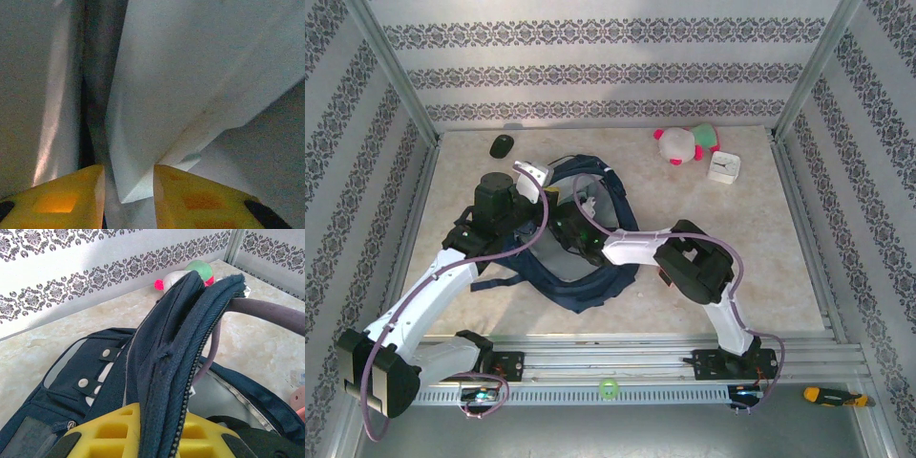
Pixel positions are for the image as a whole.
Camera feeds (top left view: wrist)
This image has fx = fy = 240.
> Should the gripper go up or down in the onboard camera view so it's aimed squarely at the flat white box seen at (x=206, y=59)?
up
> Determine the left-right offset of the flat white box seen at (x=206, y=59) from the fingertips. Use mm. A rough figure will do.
right by 19 mm
